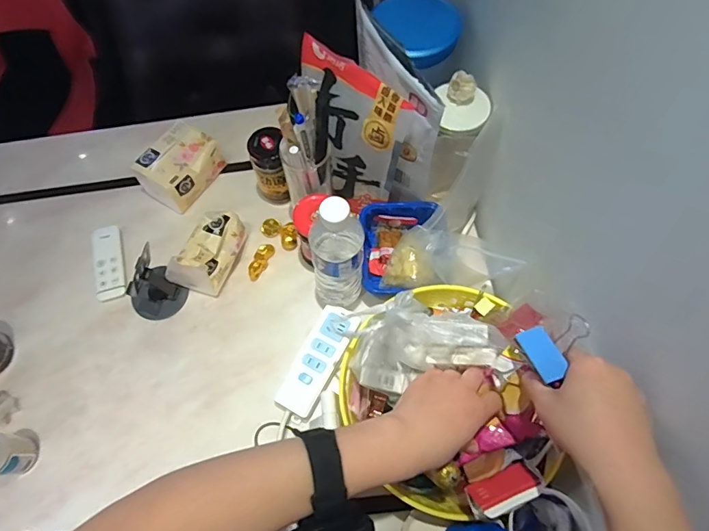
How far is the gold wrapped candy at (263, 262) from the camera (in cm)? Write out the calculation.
Edge pixels: (270, 244), (250, 280)
Actual size ≈ 6.5 cm
Size in pixels = √((270 − 250)² + (280 − 244)²) = 41 px
Focal length ≈ 450 px
Depth = focal length × actual size ÷ size in pixels = 450 × 6.5 ÷ 41 = 71.3 cm
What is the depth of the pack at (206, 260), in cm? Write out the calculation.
Edge pixels: (233, 212), (189, 289)
Actual size ≈ 13.7 cm
Size in pixels = √((233 − 189)² + (289 − 212)²) = 89 px
Depth = focal length × actual size ÷ size in pixels = 450 × 13.7 ÷ 89 = 69.3 cm
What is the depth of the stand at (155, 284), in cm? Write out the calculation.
Edge pixels: (137, 258), (180, 309)
Actual size ≈ 9.6 cm
Size in pixels = √((180 − 137)² + (309 − 258)²) = 67 px
Depth = focal length × actual size ÷ size in pixels = 450 × 9.6 ÷ 67 = 64.5 cm
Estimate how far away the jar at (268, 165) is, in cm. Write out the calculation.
Edge pixels: (262, 127), (272, 203)
Actual size ≈ 12.3 cm
Size in pixels = √((272 − 262)² + (203 − 127)²) = 77 px
Depth = focal length × actual size ÷ size in pixels = 450 × 12.3 ÷ 77 = 71.9 cm
